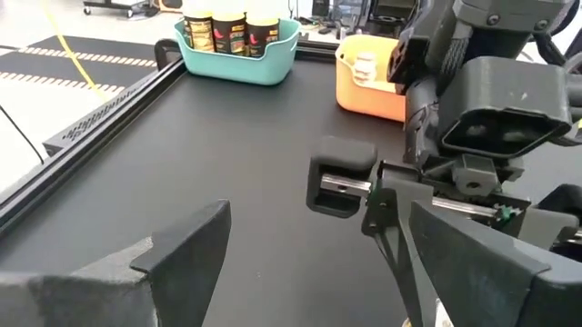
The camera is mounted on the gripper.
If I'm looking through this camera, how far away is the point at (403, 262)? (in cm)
16 cm.
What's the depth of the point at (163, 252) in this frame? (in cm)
7 cm.
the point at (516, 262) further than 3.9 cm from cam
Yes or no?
Yes.
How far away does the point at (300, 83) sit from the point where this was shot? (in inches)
21 in.
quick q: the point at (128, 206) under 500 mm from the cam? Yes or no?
Yes.
